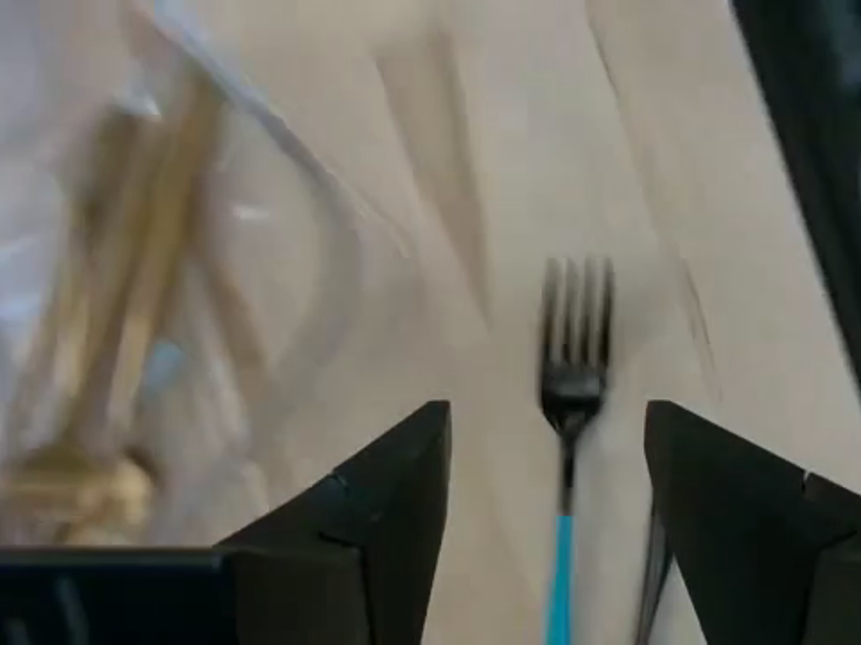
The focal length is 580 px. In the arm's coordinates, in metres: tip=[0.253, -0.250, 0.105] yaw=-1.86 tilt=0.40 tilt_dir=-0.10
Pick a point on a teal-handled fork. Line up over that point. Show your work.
Teal-handled fork: pixel (573, 387)
Going straight down, the gripper lands at: (553, 387)
Gap right in the image ~ 0.007 m
Gap up in the image ~ 0.000 m
Image right, in the arm's axes = (cos(yaw), sin(yaw)) = (cos(-1.86), sin(-1.86)) = (-0.285, -0.958)
Image up, in the arm's axes = (-sin(yaw), cos(yaw)) = (0.958, -0.285)
Move = gap right * image right + gap up * image up = 0.007 * (-0.285, -0.958) + 0.000 * (0.958, -0.285) = (-0.002, -0.007) m
Goal = tip + move = (0.253, -0.250) + (-0.002, -0.007) = (0.251, -0.257) m
Distance to move = sqrt((-0.002)**2 + (-0.007)**2) = 0.007 m
Lined up to begin with (within 0.02 m)? 0.007 < 0.02, so yes
